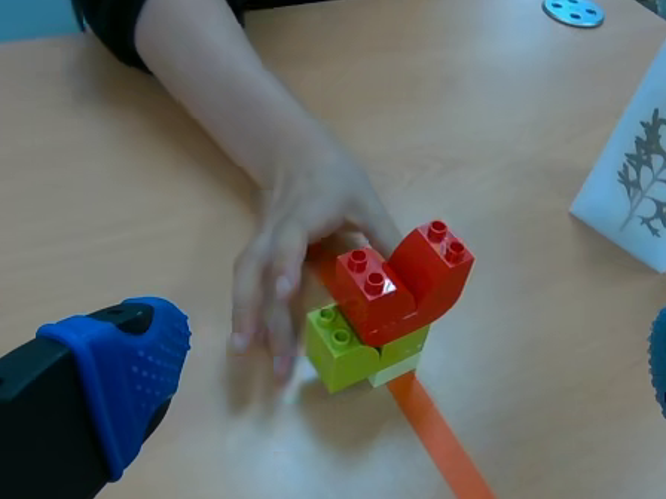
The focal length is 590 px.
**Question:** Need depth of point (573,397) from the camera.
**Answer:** Approximately 35.8 centimetres.

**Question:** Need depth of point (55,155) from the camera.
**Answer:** Approximately 46.7 centimetres.

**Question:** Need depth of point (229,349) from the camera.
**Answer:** Approximately 36.2 centimetres.

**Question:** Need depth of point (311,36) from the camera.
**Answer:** Approximately 62.9 centimetres.

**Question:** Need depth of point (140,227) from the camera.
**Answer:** Approximately 42.5 centimetres.

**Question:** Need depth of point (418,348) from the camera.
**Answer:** Approximately 34.0 centimetres.

